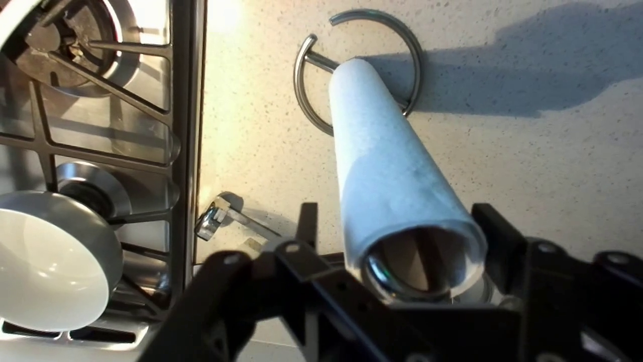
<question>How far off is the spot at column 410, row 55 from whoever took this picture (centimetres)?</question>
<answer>roughly 38.6 cm</answer>
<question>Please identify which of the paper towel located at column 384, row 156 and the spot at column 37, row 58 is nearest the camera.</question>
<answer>the paper towel located at column 384, row 156</answer>
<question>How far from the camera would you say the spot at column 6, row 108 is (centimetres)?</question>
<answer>roughly 44.6 cm</answer>
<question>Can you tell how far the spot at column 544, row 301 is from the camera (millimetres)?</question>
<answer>roughly 88 mm</answer>
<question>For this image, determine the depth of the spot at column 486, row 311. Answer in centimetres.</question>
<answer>roughly 9.4 cm</answer>
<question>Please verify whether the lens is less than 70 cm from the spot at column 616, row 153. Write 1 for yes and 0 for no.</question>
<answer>1</answer>
